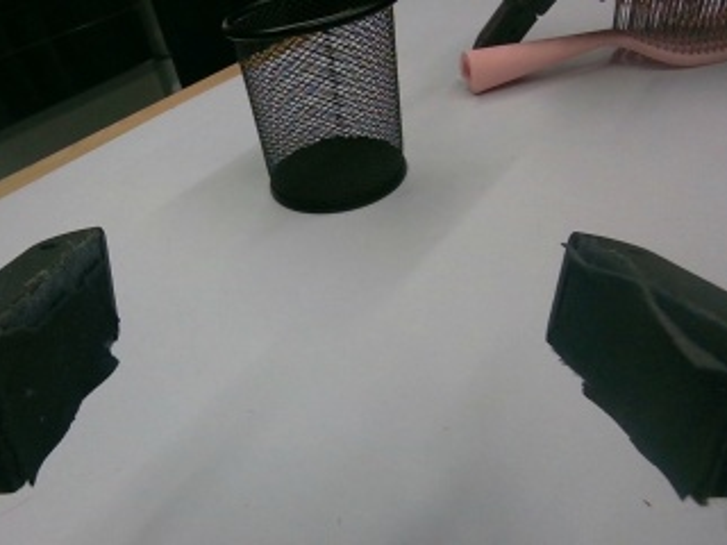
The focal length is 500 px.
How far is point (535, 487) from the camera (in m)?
0.140
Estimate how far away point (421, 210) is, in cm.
26.2
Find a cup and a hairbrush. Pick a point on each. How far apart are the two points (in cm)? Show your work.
Cup: pixel (312, 44), depth ≈ 22.6 cm
Hairbrush: pixel (696, 32), depth ≈ 34.4 cm
Offset across the image ≈ 28.0 cm
Depth offset = 34.4 - 22.6 = 11.8 cm
Straight-line distance = √(offset across the image² + depth offset²) = √(28.0² + 11.8²) = 30.4 cm
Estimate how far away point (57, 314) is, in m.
0.078
